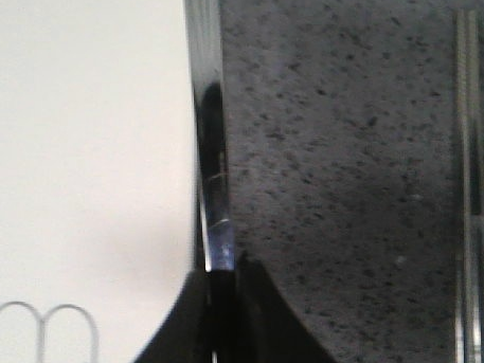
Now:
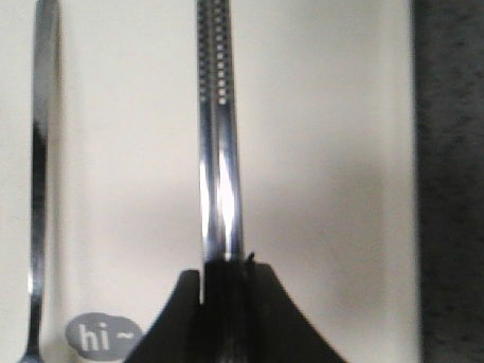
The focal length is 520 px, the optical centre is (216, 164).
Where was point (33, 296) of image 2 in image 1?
out of view
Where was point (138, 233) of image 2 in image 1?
out of view
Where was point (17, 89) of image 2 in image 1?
out of view
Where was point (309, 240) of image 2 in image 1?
[114, 259]
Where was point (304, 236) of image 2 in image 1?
[110, 255]
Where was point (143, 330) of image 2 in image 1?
out of view
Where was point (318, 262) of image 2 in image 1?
[120, 279]
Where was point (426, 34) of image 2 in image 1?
hidden
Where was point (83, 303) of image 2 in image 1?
out of view
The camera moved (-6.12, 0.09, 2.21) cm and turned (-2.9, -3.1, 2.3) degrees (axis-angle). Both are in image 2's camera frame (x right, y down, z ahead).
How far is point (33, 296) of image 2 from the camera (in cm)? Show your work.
Same point in image 1: out of view, so can't triangulate
Estimated depth ≈ 20.5 cm
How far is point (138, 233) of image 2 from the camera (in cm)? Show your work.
Same point in image 1: out of view, so can't triangulate
Estimated depth ≈ 20.2 cm
